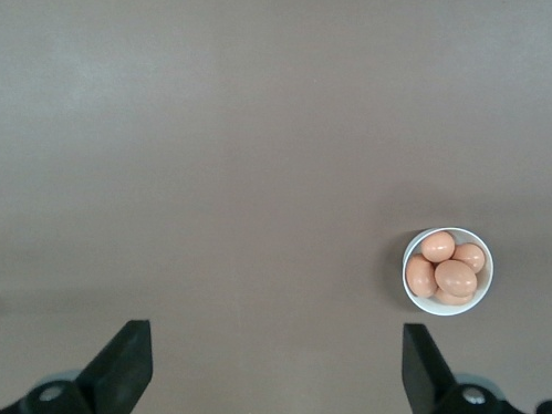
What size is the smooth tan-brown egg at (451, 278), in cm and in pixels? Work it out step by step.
Physical span ≈ 4.9 cm
Opposite edges: (435, 278), (476, 278)
Apparent span = 476 - 435 = 41 px
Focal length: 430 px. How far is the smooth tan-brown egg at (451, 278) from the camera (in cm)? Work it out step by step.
Distance = focal length · physical span / apparent span = 430 · 4.9 / 41 = 51.4 cm
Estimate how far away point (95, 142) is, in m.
0.559
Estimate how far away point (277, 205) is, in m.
0.578
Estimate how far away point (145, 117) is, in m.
0.557
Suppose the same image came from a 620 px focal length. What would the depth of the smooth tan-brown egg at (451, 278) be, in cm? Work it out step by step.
Distance = focal length · physical span / apparent span = 620 · 4.9 / 41 = 74.1 cm
